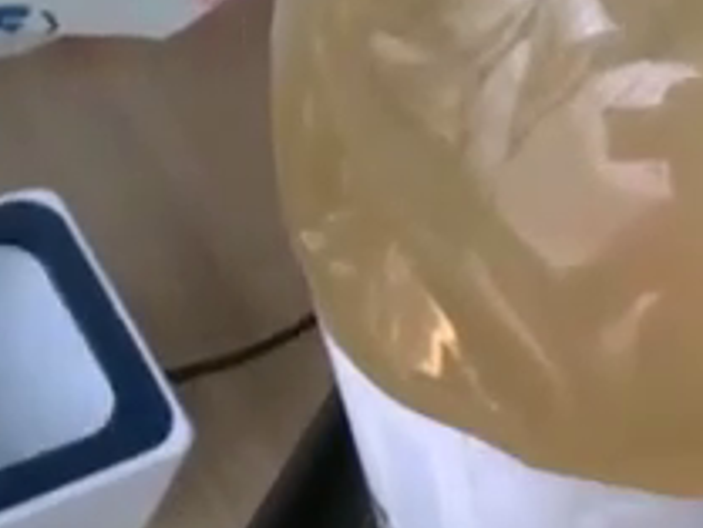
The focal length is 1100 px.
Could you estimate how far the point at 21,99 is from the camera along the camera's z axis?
468mm

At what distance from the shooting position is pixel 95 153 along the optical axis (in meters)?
0.468

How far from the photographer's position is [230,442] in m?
0.418

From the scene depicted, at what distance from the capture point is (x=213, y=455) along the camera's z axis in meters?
0.412

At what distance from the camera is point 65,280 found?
1.129ft

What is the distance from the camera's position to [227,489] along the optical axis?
1.333 ft
